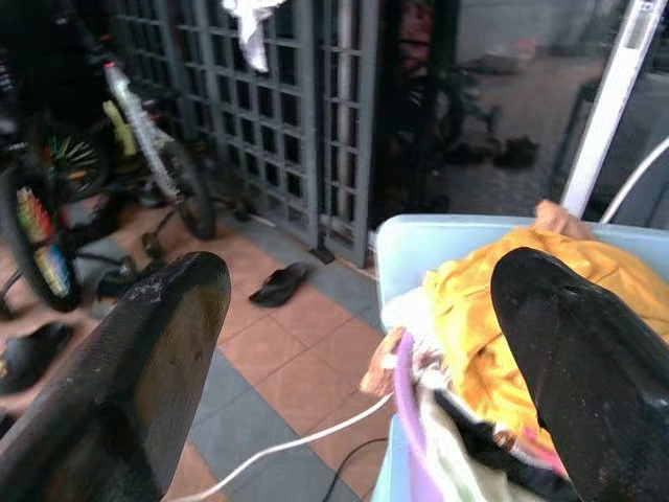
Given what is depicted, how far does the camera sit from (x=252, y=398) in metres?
1.02

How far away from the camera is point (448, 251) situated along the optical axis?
51.4 centimetres

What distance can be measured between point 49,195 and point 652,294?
4.732ft

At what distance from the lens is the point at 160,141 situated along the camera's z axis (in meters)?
1.48

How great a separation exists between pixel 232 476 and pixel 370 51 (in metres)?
1.03

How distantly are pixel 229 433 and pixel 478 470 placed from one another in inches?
30.92

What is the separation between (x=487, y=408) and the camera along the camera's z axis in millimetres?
329

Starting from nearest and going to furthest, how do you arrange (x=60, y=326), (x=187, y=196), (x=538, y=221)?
(x=538, y=221) < (x=60, y=326) < (x=187, y=196)

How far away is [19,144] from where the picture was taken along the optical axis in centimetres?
121.6

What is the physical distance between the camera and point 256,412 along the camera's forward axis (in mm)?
999

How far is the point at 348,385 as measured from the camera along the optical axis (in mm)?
1055

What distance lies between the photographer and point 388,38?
3.508ft

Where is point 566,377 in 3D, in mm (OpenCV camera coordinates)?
(40, 22, 74)

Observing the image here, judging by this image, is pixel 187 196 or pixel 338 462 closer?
pixel 338 462

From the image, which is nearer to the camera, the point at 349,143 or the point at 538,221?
the point at 538,221

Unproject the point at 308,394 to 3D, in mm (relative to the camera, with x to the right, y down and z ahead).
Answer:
(-72, 350, 1035)

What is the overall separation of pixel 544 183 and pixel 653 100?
0.28m
